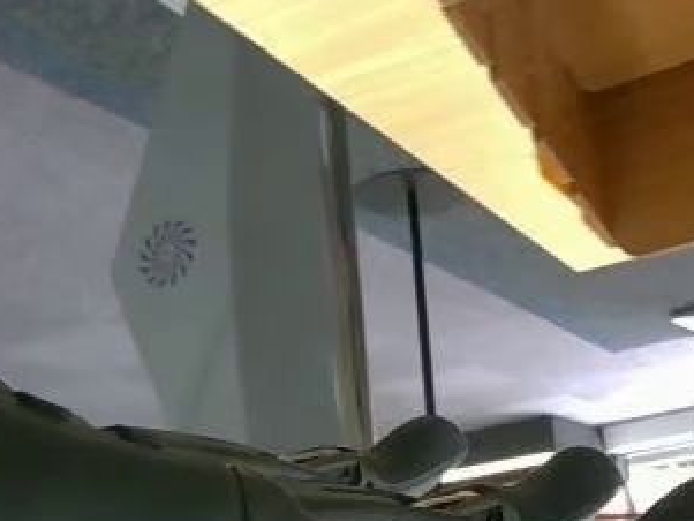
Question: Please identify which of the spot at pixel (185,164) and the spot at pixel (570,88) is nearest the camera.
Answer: the spot at pixel (570,88)

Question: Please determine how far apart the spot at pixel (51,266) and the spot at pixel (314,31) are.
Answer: 246 centimetres

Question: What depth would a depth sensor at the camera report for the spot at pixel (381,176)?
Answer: 237 centimetres

